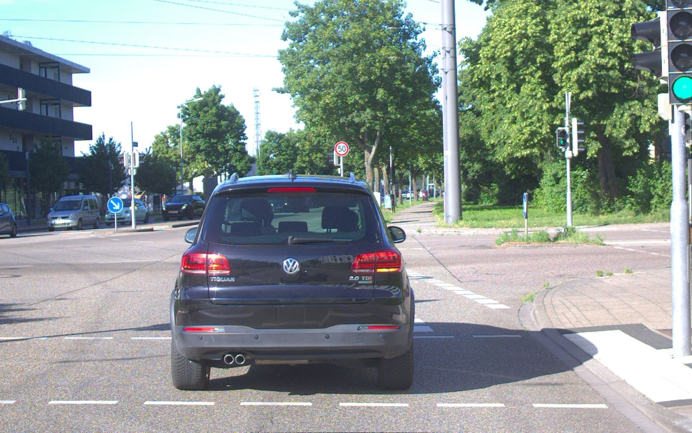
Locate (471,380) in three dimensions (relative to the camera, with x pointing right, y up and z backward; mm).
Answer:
(1050, -1372, -10161)

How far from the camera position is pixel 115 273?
23223mm

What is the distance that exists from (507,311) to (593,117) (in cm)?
2625

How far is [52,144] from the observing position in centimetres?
7870

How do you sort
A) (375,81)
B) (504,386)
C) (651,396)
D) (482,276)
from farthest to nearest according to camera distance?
(375,81) > (482,276) > (504,386) > (651,396)

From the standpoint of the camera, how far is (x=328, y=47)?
63351mm

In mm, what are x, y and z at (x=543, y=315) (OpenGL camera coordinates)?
(2380, -1228, -14730)

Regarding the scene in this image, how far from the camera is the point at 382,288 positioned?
8663 mm

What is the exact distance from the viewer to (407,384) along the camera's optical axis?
904 cm

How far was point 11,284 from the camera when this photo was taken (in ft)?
66.9

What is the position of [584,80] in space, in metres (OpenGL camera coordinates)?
(7.66, 4.17, -39.37)

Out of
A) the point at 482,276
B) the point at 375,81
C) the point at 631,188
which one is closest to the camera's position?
the point at 482,276

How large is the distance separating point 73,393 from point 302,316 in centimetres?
202

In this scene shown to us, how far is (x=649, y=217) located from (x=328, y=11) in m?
24.5

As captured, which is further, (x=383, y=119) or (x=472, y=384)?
(x=383, y=119)

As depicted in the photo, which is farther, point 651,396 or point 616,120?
point 616,120

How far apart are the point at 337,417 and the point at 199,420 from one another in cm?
94

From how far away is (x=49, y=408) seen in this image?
8776 millimetres

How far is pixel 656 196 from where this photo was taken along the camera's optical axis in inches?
1611

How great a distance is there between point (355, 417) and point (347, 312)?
72 centimetres

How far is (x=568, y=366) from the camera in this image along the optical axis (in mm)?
10926

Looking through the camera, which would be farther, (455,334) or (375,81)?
(375,81)

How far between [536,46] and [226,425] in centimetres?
3279
